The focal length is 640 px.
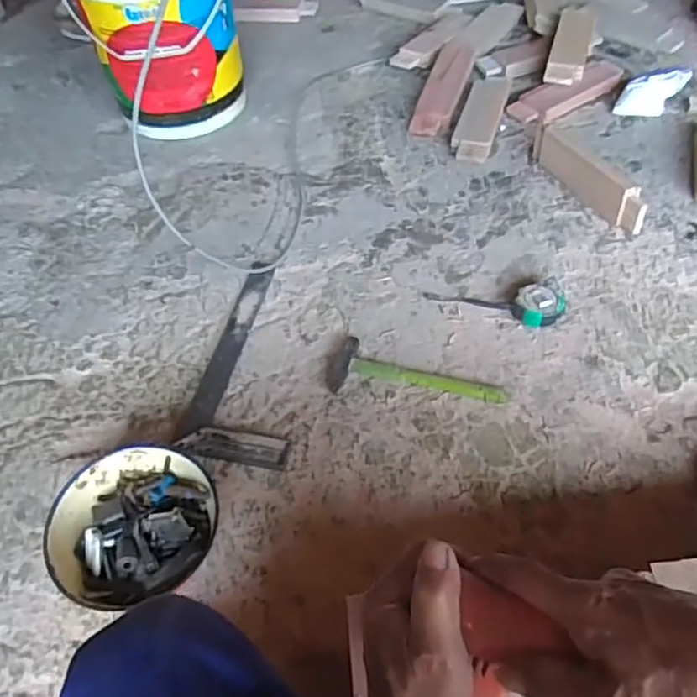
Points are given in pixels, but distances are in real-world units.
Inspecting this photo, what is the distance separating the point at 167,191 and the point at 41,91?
1.808ft

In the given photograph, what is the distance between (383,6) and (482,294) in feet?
3.348

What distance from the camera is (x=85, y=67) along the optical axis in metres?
1.510

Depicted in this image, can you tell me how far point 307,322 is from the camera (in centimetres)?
97.6

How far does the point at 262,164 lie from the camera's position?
124.3cm

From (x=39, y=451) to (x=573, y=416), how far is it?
2.351 ft

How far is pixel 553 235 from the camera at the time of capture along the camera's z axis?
1043mm

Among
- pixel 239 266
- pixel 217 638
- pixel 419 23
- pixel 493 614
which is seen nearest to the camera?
pixel 493 614

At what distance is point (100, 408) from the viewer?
35.78 inches

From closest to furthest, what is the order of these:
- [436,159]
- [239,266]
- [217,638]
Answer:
[217,638], [239,266], [436,159]

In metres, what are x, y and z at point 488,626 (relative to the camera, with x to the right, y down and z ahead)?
(0.078, 0.155, 0.357)

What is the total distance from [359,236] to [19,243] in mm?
614

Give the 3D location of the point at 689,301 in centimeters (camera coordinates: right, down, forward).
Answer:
(50.4, -6.9, 94.6)

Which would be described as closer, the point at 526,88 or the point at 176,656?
the point at 176,656

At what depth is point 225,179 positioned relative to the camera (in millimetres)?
1216

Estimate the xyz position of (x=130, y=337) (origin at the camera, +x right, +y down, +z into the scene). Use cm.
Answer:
(-33.6, -1.7, 98.5)

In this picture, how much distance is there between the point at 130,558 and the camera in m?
0.709

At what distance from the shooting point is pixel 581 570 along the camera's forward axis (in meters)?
0.743

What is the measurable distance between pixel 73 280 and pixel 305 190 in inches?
17.03

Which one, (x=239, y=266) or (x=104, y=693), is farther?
(x=239, y=266)

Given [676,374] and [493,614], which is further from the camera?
[676,374]

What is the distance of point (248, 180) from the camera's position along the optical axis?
3.952 ft

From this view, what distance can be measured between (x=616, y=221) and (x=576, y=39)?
50.7cm
